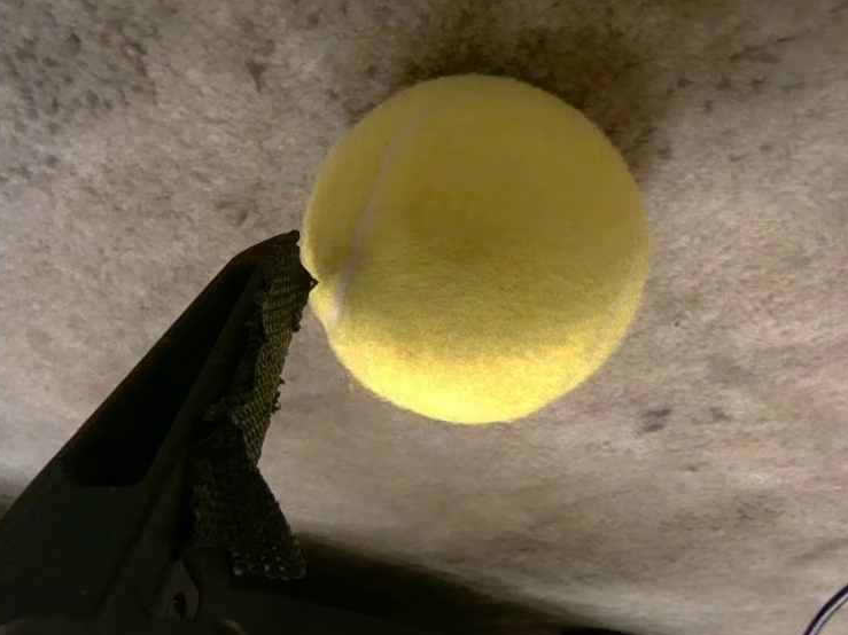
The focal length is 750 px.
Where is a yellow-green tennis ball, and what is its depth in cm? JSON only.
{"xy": [476, 218], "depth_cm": 12.0}
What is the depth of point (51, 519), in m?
0.069
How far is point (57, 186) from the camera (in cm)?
18.7
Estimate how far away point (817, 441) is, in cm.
28.0
